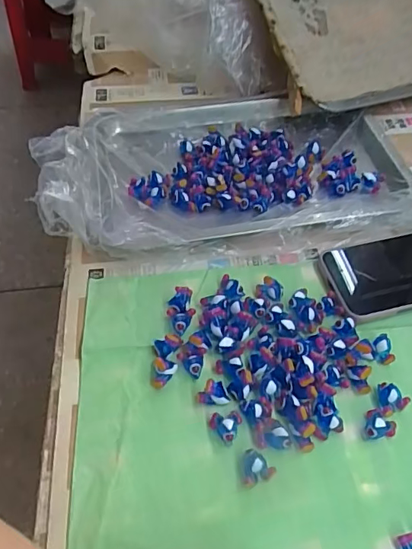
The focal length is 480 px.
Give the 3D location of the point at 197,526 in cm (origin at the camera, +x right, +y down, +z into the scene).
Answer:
(-0.5, 15.2, 28.5)

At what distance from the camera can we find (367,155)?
51.5cm

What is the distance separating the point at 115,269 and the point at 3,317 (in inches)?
39.63

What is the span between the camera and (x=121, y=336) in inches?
14.62

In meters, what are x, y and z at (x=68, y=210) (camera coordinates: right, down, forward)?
(-0.117, -0.054, 0.424)

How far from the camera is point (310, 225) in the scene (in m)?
0.424

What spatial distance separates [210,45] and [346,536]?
49.3cm

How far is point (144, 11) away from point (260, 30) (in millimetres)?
142

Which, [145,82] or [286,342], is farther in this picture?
[145,82]

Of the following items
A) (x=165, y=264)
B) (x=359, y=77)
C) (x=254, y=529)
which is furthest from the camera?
(x=359, y=77)

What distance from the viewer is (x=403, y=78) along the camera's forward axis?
596 millimetres

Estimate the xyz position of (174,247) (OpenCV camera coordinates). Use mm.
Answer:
(-26, -22, 412)

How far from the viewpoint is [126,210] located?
1.513 ft

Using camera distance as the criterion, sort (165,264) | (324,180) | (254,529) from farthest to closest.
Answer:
(324,180)
(165,264)
(254,529)

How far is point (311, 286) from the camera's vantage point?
39.7 cm

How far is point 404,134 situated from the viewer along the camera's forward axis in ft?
1.806

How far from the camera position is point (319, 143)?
0.525 meters

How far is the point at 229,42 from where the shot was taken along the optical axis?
557mm

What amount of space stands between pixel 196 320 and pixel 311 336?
9.0 centimetres

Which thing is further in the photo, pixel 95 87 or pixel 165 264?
pixel 95 87

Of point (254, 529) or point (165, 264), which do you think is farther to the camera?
point (165, 264)

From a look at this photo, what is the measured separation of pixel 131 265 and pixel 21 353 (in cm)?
90.3

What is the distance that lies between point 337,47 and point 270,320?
393 mm
